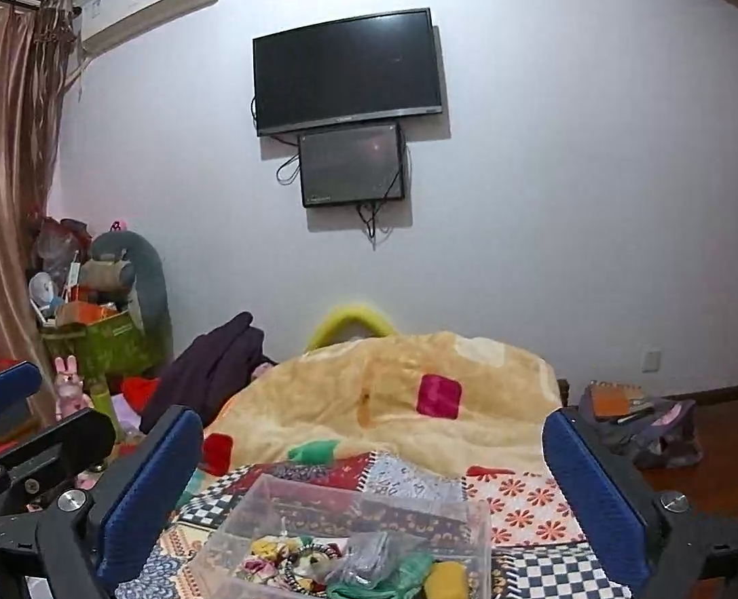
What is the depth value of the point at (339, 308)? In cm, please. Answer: It's 171.3 cm away.
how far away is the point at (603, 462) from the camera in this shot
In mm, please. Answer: The camera is 87 mm from the point at (603, 462).
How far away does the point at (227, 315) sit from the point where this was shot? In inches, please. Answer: Approximately 71.7 in.
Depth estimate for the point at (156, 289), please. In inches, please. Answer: It's about 69.0 in away.
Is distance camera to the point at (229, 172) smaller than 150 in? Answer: Yep
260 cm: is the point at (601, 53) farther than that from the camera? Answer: Nope
